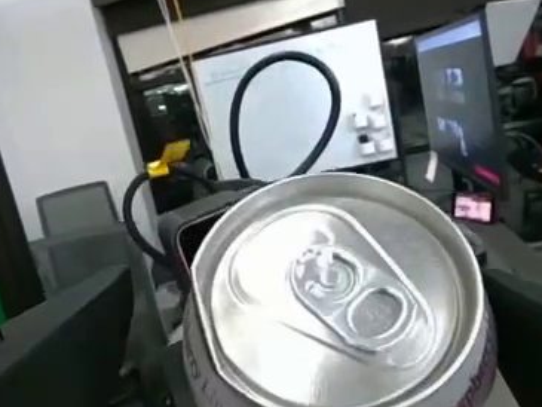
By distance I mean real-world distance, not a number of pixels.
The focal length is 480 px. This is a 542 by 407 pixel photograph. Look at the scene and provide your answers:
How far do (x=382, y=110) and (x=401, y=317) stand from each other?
3.029 meters

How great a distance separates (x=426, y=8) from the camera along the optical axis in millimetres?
3192

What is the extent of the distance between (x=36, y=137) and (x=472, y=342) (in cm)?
338.6

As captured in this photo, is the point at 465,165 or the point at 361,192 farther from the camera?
the point at 465,165

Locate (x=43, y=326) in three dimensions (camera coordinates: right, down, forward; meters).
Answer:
(-0.035, 0.019, 0.074)

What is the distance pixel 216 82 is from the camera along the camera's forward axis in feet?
10.945

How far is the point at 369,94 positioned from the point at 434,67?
187.8 cm

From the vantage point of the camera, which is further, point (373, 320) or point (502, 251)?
point (502, 251)

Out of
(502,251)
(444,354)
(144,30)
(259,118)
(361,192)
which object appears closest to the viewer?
(444,354)

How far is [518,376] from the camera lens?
0.091 meters

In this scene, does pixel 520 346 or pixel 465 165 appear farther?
pixel 465 165

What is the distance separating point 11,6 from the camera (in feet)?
9.596

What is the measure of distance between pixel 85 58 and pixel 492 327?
11.372 feet

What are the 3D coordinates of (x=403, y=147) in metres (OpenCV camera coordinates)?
(0.851, -0.359, 3.103)

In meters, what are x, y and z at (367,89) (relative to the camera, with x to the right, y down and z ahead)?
(0.598, -0.705, 2.985)

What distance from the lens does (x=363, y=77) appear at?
298.8cm

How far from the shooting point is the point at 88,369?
8.4cm

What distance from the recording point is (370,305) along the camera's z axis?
0.092 metres

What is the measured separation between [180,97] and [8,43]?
1.123 m

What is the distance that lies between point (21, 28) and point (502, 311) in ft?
11.385

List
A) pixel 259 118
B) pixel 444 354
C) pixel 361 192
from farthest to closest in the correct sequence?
pixel 259 118, pixel 361 192, pixel 444 354

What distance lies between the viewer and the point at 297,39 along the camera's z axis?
306.0cm

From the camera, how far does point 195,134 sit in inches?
137.52
